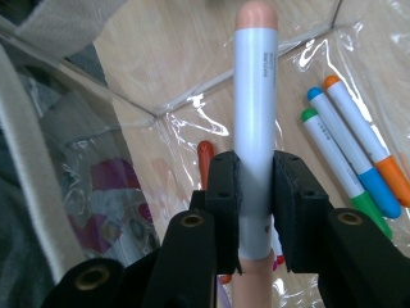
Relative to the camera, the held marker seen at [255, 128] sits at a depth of 10.6 centimetres.
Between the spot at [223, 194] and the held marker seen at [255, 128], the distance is 3.7 centimetres.
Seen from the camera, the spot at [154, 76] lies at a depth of 29.9 centimetres.
